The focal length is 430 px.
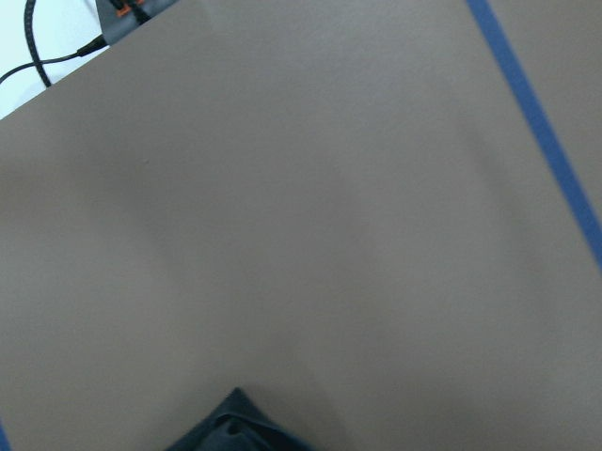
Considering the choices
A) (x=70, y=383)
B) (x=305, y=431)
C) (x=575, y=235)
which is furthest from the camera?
(x=70, y=383)

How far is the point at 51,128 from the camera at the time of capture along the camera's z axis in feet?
0.953

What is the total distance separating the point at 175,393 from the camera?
0.268 m

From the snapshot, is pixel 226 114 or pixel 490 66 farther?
pixel 226 114

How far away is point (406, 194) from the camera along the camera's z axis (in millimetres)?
248

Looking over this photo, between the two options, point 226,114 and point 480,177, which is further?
point 226,114

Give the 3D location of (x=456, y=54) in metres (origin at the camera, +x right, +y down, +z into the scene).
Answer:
(0.086, -0.095, 0.243)

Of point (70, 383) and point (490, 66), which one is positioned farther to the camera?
point (70, 383)

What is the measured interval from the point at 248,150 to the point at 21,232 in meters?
0.168

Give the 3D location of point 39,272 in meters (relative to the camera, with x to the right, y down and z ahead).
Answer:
(-0.176, 0.033, 0.292)

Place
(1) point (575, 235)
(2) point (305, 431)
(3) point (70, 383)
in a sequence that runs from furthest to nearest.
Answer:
(3) point (70, 383) > (2) point (305, 431) > (1) point (575, 235)

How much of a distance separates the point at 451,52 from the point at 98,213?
23.8 cm

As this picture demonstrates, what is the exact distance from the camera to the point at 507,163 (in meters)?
0.238

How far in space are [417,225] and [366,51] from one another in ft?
0.346

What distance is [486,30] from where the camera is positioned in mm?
239

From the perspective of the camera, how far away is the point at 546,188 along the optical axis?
234 mm

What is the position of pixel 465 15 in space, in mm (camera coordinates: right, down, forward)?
(91, -116, 242)

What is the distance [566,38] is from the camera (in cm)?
23.1

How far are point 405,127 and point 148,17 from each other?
0.615 ft

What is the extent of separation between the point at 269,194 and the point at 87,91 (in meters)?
0.141

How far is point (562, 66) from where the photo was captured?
23.2cm

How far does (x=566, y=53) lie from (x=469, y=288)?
0.449ft

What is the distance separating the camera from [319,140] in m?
0.258
